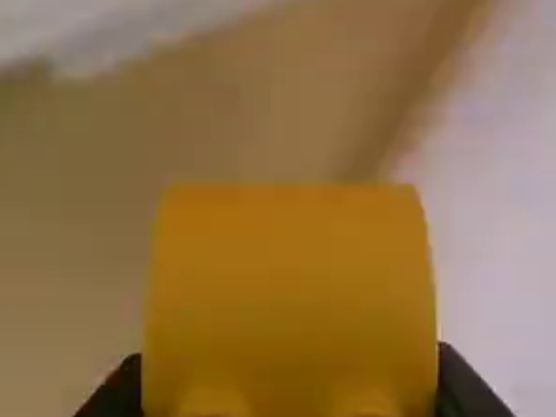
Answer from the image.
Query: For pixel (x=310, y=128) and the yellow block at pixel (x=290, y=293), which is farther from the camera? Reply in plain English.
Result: Pixel (x=310, y=128) is the more distant one.
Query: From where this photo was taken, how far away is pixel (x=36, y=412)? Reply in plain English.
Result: Roughly 166mm.
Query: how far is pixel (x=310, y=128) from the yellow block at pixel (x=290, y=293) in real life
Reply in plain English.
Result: roughly 72mm
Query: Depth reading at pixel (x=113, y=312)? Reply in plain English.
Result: Maybe 160mm.
